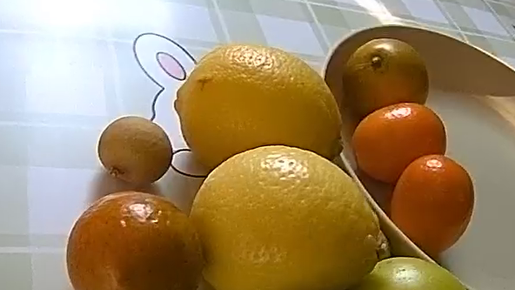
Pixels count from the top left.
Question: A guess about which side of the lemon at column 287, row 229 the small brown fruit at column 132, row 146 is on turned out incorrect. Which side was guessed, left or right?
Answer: Right.

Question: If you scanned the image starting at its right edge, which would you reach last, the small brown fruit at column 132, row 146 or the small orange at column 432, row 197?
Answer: The small brown fruit.

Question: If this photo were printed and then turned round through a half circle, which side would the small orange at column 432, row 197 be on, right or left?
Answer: Left.

